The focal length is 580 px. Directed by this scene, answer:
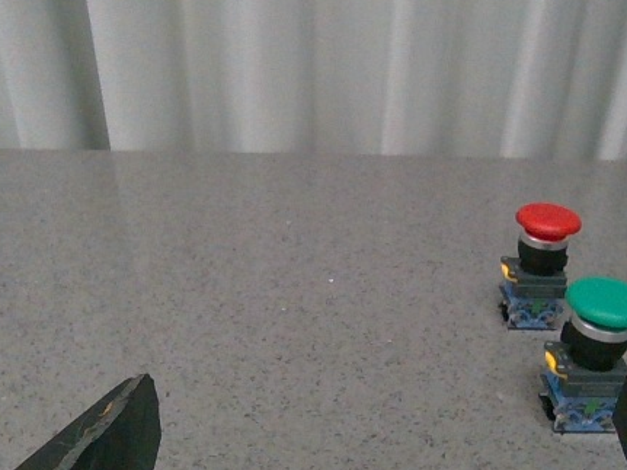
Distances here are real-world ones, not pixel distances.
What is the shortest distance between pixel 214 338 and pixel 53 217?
0.25m

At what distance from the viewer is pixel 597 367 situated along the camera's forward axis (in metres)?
0.27

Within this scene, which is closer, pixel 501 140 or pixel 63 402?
pixel 63 402

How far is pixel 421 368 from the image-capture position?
0.34 metres

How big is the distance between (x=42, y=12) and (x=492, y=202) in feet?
1.67

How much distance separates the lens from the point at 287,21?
62.7cm

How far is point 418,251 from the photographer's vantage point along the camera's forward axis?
0.47 meters

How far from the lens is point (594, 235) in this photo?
0.50 metres

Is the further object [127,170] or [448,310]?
[127,170]

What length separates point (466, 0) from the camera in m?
0.62

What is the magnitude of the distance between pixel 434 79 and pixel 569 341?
16.86 inches

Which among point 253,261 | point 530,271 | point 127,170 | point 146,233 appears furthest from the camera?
point 127,170

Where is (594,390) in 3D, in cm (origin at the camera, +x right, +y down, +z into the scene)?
(13.7, 7.6, 27.5)

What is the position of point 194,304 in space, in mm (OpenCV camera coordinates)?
(-82, 48, 399)

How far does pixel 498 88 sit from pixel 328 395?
0.47 metres

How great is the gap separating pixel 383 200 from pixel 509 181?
0.15 m

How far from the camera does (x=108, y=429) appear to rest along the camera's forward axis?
0.261 feet

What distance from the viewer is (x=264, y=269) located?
0.44 meters

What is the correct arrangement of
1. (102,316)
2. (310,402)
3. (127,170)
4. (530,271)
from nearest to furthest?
1. (310,402)
2. (530,271)
3. (102,316)
4. (127,170)

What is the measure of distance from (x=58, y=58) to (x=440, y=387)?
560 millimetres

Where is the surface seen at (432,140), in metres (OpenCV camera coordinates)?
(0.139, -0.110, 0.681)

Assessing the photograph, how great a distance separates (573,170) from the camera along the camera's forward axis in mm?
641

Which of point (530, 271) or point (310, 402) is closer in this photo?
point (310, 402)
